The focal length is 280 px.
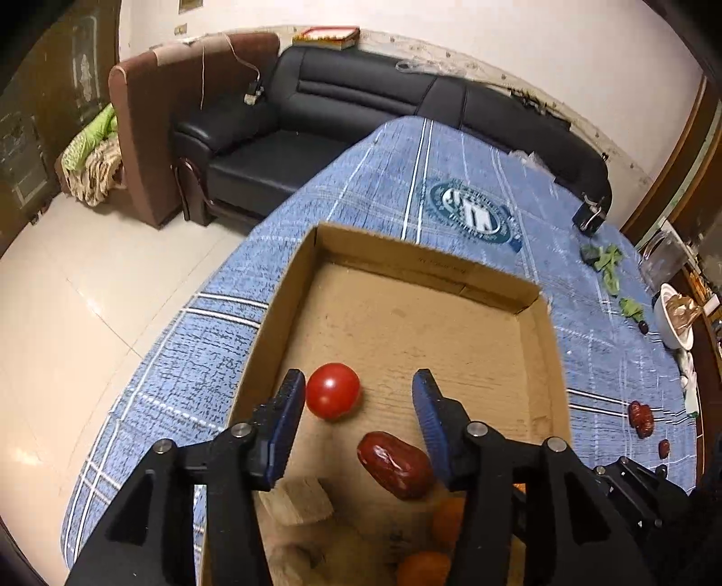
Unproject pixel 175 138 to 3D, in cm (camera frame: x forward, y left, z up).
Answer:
(87.2, 82.3, 74.0)

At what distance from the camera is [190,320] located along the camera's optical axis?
0.554 feet

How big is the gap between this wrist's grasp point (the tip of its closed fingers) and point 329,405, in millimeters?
24

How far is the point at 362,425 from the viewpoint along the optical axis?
154 millimetres

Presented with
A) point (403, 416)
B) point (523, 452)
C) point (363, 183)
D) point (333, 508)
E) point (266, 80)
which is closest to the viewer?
point (523, 452)

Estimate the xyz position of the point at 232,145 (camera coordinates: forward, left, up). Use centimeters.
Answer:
(95.5, 54.5, 67.5)

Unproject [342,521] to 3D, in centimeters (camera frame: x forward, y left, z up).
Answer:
(11.8, 0.9, -12.1)

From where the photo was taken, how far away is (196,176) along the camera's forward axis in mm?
988

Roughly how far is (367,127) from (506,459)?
1.293 metres

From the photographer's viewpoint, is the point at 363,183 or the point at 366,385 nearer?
the point at 366,385

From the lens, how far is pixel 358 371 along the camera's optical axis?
0.174 m

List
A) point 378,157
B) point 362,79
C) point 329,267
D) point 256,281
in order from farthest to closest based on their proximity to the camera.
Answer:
point 362,79 > point 378,157 > point 329,267 > point 256,281

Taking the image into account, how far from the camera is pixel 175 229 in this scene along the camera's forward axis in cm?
119.4

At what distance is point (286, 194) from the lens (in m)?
0.898

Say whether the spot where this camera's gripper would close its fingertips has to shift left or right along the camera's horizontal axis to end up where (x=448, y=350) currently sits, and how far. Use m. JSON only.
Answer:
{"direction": "right", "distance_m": 0.066}

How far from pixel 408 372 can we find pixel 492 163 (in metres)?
0.481

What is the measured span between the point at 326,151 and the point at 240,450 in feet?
4.019

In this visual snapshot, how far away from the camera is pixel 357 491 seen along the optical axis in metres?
0.131

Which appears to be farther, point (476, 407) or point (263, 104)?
point (263, 104)

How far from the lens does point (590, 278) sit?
1.027 feet

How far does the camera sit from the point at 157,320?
0.921 meters

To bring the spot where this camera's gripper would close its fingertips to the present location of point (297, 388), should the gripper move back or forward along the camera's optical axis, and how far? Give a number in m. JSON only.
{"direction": "back", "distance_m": 0.025}

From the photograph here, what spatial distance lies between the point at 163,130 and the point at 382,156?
1.163 metres

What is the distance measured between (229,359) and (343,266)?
0.113m

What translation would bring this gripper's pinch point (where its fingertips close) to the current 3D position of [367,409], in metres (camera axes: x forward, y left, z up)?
(0.031, -0.005, -0.030)

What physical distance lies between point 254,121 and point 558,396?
4.593 feet

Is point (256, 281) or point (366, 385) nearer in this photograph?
point (366, 385)
